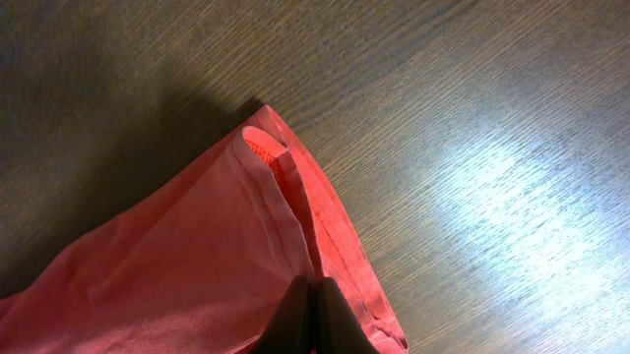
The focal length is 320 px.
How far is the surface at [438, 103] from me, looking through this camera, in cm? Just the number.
20.1

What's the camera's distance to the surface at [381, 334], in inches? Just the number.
9.4

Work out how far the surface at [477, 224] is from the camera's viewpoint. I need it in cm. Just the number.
22.6

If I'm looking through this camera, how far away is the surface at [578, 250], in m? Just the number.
0.234

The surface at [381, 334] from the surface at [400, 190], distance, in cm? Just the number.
11.1

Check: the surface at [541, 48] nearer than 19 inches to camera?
Yes.

